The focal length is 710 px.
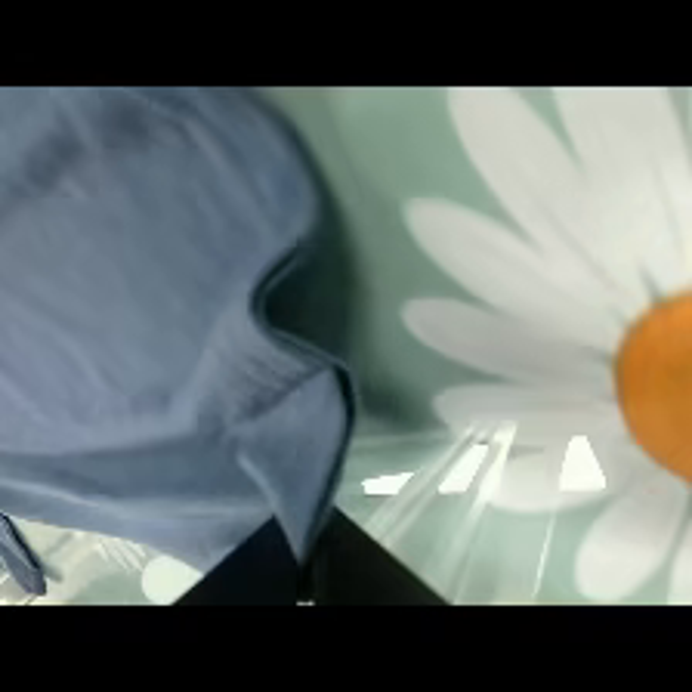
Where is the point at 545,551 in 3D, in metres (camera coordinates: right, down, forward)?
(0.062, 0.042, 0.179)

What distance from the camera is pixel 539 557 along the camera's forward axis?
0.598 feet

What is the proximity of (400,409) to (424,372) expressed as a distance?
1.6 cm

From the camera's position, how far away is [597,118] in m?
0.114

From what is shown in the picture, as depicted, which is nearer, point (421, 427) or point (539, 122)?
point (539, 122)

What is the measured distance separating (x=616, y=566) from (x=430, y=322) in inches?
2.85

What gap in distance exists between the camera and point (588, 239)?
125 millimetres

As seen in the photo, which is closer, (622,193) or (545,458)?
(622,193)

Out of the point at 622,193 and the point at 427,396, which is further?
the point at 427,396

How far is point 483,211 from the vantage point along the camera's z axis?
136 millimetres

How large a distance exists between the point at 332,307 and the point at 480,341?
3.9cm

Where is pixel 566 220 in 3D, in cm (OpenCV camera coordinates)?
(4.7, -2.9, 12.6)

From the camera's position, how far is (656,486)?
0.147 m

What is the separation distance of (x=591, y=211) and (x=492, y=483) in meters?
0.078

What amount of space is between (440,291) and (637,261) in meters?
0.042

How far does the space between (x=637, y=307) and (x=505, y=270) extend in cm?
2.5

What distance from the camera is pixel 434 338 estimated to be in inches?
6.38

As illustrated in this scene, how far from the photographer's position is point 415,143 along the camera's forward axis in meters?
0.137

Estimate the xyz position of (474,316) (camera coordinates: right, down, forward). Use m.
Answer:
(0.037, -0.015, 0.151)

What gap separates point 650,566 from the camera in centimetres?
16.0

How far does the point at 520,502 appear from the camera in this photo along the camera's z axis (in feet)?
0.574
